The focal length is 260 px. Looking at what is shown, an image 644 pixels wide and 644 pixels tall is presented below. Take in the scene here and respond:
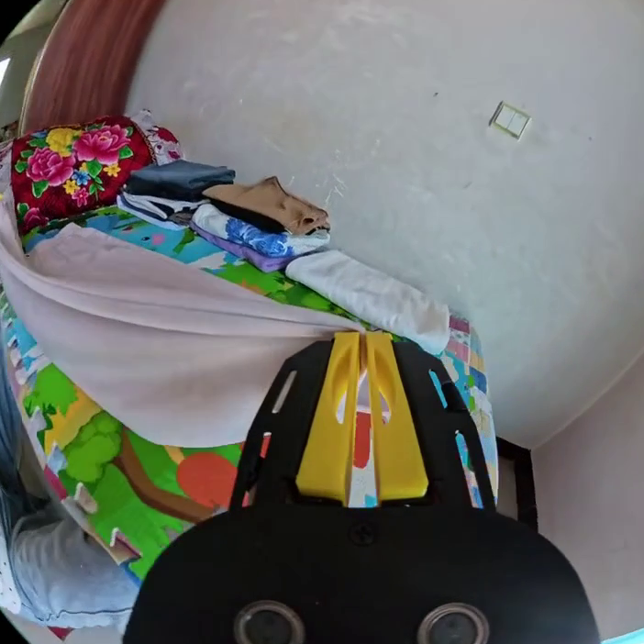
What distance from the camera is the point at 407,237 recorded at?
107.7 cm

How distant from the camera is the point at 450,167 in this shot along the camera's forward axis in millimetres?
862

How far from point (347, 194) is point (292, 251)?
43.2cm

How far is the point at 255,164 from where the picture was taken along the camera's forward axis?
3.984ft

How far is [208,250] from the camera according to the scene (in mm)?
935

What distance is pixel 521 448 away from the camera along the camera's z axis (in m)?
1.313

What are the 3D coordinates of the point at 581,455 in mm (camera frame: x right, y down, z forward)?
(1476, 774, 861)

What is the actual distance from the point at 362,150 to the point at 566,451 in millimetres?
2046

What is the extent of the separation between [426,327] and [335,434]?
76.2 centimetres

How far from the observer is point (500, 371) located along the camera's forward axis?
45.39 inches

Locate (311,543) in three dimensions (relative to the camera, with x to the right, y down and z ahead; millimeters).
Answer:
(-4, 45, 42)

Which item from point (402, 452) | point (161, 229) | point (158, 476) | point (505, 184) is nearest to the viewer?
point (402, 452)

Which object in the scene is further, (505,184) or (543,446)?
(543,446)

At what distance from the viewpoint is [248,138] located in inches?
45.82

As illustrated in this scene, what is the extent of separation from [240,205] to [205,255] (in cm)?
22.5

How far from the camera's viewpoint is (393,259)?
115.2 centimetres

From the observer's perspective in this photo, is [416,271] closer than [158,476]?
No

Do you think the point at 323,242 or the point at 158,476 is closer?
the point at 158,476

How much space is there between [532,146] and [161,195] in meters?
1.525

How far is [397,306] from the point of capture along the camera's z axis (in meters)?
0.830

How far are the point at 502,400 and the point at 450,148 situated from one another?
1.357m

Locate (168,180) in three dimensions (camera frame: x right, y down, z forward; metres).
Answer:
(-0.670, -0.596, 0.920)

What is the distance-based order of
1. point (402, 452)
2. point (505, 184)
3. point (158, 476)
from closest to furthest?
point (402, 452), point (158, 476), point (505, 184)
